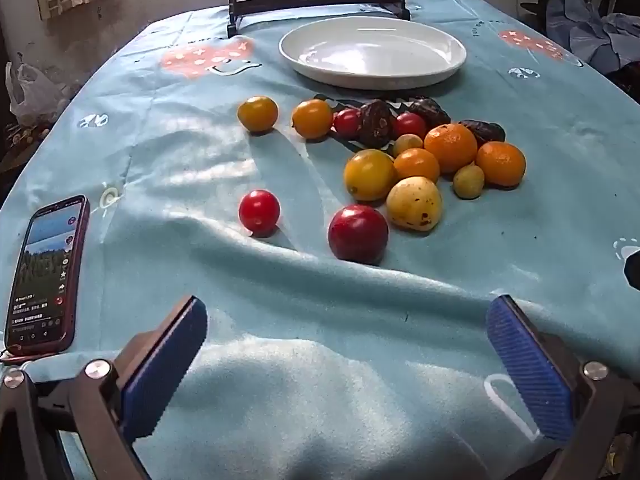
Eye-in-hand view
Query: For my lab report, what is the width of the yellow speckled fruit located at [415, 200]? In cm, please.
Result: 3.8 centimetres
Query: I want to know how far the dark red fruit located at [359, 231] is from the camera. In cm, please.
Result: 21.0 centimetres
